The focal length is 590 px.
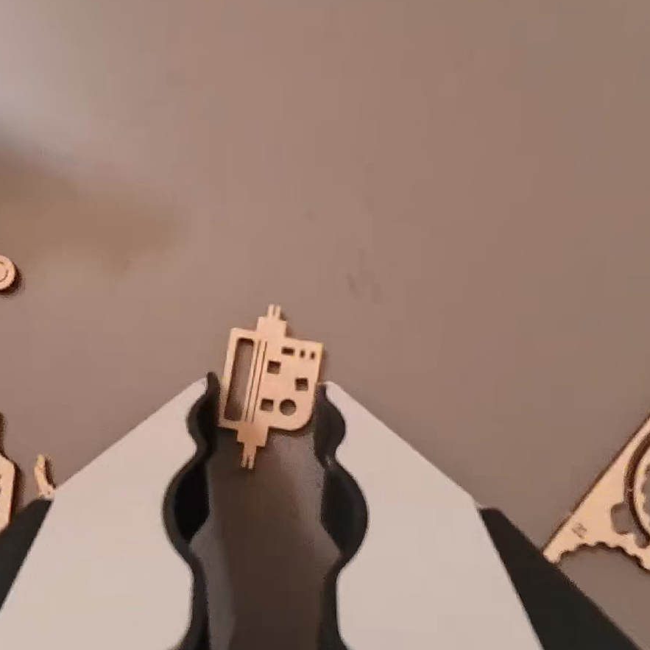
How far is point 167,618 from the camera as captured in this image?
0.067 m

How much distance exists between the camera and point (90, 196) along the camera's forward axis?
6.36 inches

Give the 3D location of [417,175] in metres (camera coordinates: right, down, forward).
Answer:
(0.024, -0.038, 0.173)

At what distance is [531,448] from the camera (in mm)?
160

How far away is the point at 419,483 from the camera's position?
0.319 ft

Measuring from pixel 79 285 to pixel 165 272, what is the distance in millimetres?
23

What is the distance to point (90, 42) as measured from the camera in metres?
0.171

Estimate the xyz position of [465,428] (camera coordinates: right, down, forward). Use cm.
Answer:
(3.7, 2.9, 15.9)

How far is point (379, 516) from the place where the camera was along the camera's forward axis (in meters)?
0.089

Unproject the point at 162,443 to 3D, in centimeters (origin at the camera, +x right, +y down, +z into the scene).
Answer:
(-3.0, 2.2, 10.3)

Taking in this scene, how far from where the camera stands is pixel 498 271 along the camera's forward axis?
0.557 feet

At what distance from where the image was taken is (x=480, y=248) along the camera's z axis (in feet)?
0.560

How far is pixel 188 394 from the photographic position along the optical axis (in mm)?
122
